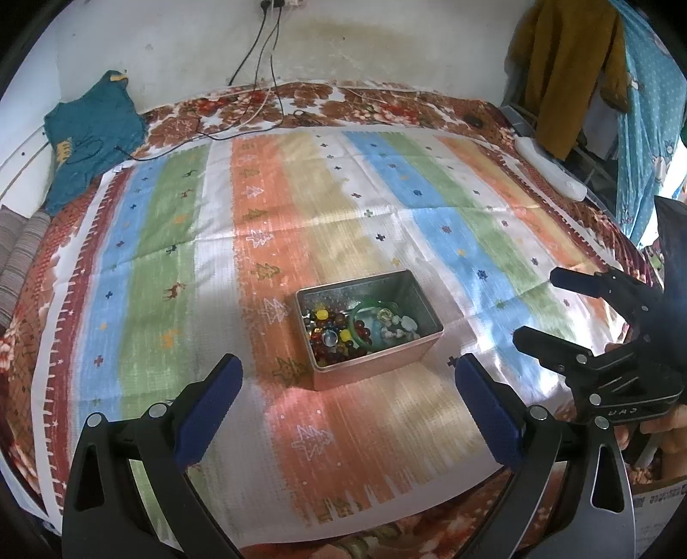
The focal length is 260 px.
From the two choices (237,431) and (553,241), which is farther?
(553,241)

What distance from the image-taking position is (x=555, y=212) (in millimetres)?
641

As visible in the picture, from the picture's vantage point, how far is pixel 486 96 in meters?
0.992

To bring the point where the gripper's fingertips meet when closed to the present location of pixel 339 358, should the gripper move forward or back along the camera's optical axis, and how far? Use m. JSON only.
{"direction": "forward", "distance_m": 0.165}

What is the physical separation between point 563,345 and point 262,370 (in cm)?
27.5

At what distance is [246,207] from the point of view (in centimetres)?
43.6

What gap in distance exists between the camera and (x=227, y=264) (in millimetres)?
355

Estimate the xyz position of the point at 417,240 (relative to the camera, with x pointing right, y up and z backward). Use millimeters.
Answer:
(119, 74, -440)

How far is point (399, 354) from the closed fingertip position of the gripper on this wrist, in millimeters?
142

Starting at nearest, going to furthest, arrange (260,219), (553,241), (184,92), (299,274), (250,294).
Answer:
(250,294) < (299,274) < (260,219) < (553,241) < (184,92)

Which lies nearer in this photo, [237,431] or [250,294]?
[237,431]

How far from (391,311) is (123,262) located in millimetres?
443

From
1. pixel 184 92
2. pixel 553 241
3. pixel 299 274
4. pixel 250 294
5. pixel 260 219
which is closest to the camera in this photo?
pixel 250 294

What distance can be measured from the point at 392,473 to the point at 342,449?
0.057 meters

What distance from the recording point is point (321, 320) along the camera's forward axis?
31.7 centimetres

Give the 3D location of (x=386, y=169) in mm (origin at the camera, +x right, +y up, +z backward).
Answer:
(91, 269, -577)

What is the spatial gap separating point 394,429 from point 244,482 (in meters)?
0.164

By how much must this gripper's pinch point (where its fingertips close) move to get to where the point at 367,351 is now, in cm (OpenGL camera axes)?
(2.3, -4.5, -17.5)

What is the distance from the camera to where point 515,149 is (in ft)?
2.965

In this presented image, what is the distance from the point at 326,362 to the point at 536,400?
296 millimetres

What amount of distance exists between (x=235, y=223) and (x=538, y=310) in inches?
21.78

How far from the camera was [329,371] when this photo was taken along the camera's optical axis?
0.750ft

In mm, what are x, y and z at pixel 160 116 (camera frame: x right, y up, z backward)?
(-673, 597, -622)

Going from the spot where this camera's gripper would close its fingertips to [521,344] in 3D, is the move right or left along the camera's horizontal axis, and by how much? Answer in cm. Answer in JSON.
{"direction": "right", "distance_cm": 10.5}

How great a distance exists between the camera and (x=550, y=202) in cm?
67.7

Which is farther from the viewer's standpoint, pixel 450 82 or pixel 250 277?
pixel 450 82

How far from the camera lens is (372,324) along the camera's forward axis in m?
0.330
